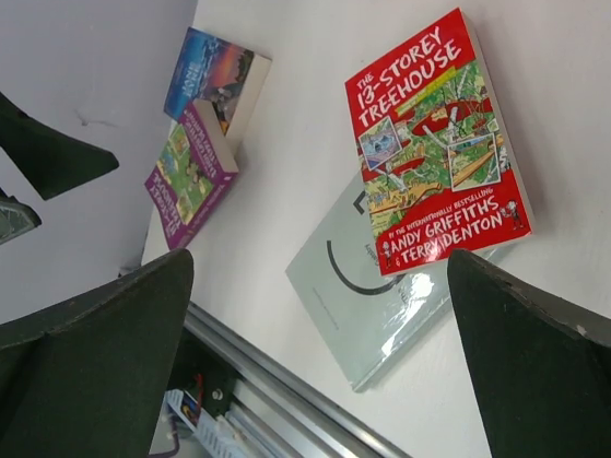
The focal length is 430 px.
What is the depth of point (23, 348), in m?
0.066
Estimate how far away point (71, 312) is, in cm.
8.7
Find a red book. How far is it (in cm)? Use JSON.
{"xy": [441, 174], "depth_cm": 34.5}
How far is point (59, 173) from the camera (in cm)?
32.3
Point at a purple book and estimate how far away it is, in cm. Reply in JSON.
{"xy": [192, 176], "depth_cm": 59.5}
